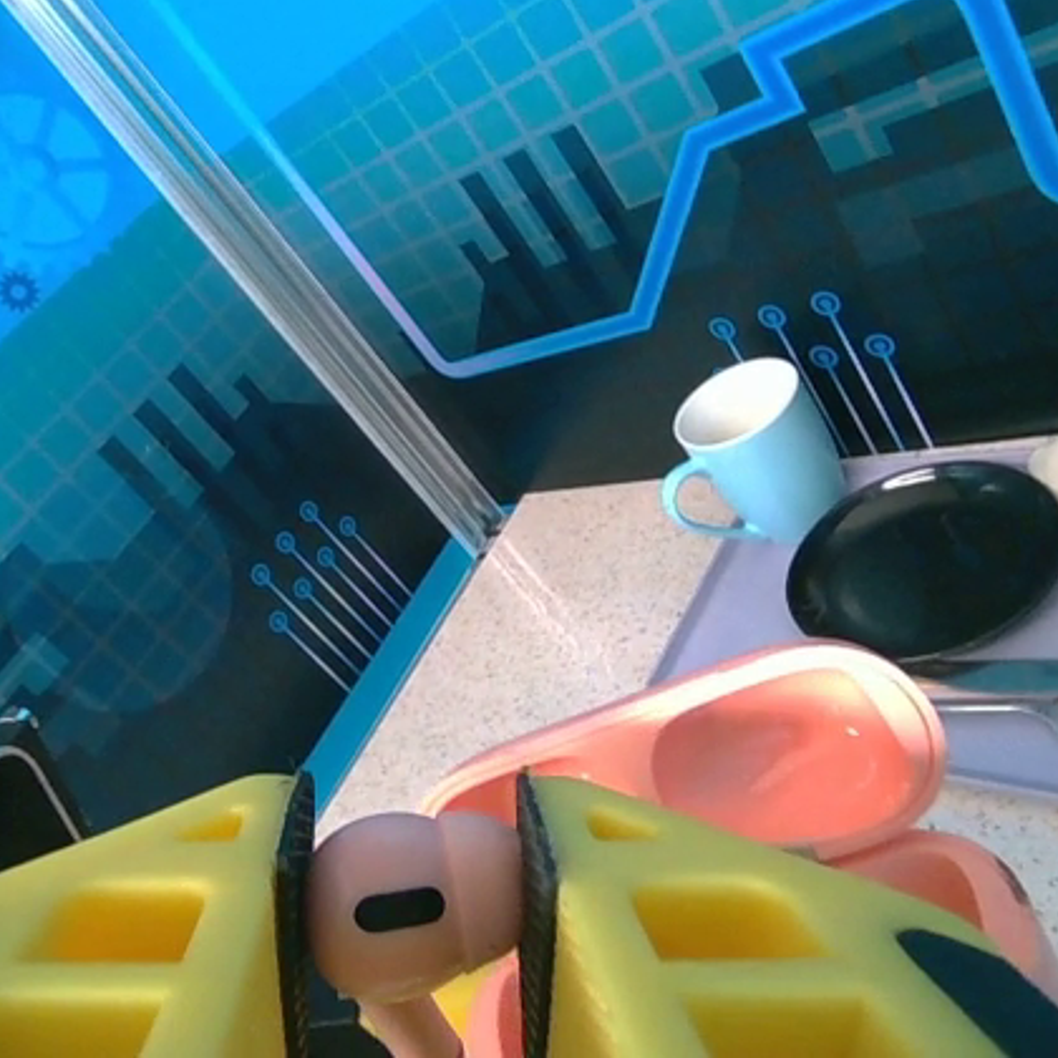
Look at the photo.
Work out how far the pale blue mug at pixel (x=751, y=429) is from the camera's viewpoint. I need it in meters.
0.641 m
How broad is the pale blue mug at pixel (x=751, y=429)? I need it in meters.
0.098 m
Which is the far one, the black bowl at pixel (x=925, y=565) or the smooth plastic pink earbud at pixel (x=414, y=900)?
the black bowl
